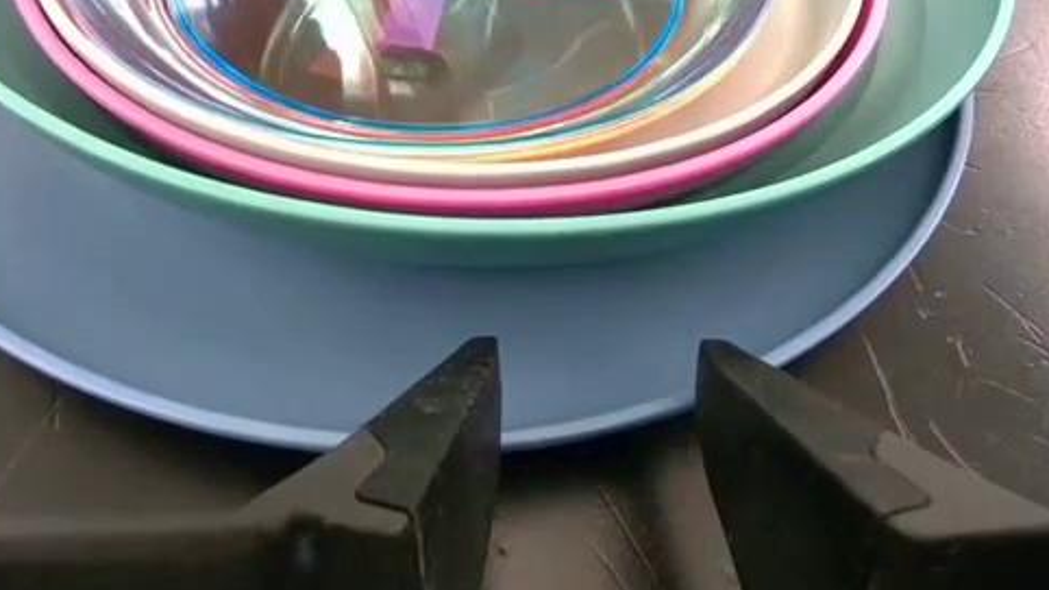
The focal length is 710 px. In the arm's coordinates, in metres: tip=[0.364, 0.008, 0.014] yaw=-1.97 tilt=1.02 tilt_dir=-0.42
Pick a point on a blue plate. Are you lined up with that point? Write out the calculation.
Blue plate: pixel (508, 303)
Spot straight below the gripper: (589, 426)
Error right in the picture ≈ -0.014 m
Error up in the picture ≈ 0.030 m
Picture right, in the arm's axes = (cos(yaw), sin(yaw)) = (cos(-1.97), sin(-1.97)) = (-0.389, -0.921)
Picture up, in the arm's axes = (-sin(yaw), cos(yaw)) = (0.921, -0.389)
Move = error right × picture right + error up × picture up = -0.014 × (-0.389, -0.921) + 0.030 × (0.921, -0.389) = (0.033, 0.001) m
Goal = tip + move = (0.364, 0.008) + (0.033, 0.001) = (0.397, 0.009) m
Distance to move = √(0.033² + 0.001²) = 0.033 m
Lined up (within 0.02 m)? 0.033 ≥ 0.02, so no
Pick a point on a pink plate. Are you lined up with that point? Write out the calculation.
Pink plate: pixel (714, 166)
Spot straight below the gripper: (589, 426)
Error right in the picture ≈ 0.022 m
Error up in the picture ≈ 0.038 m
Picture right, in the arm's axes = (cos(yaw), sin(yaw)) = (cos(-1.97), sin(-1.97)) = (-0.389, -0.921)
Picture up, in the arm's axes = (-sin(yaw), cos(yaw)) = (0.921, -0.389)
Move = error right × picture right + error up × picture up = 0.022 × (-0.389, -0.921) + 0.038 × (0.921, -0.389) = (0.026, -0.035) m
Goal = tip + move = (0.364, 0.008) + (0.026, -0.035) = (0.390, -0.027) m
Distance to move = √(0.026² + (-0.035)²) = 0.044 m
Lined up (within 0.02 m)? 0.044 ≥ 0.02, so no
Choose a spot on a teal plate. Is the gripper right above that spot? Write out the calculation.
Teal plate: pixel (921, 38)
Spot straight below the gripper: (589, 426)
Error right in the picture ≈ 0.080 m
Error up in the picture ≈ 0.091 m
Picture right, in the arm's axes = (cos(yaw), sin(yaw)) = (cos(-1.97), sin(-1.97)) = (-0.389, -0.921)
Picture up, in the arm's axes = (-sin(yaw), cos(yaw)) = (0.921, -0.389)
Move = error right × picture right + error up × picture up = 0.080 × (-0.389, -0.921) + 0.091 × (0.921, -0.389) = (0.053, -0.109) m
Goal = tip + move = (0.364, 0.008) + (0.053, -0.109) = (0.417, -0.101) m
Distance to move = √(0.053² + (-0.109)²) = 0.121 m
Lined up (within 0.02 m)? 0.121 ≥ 0.02, so no
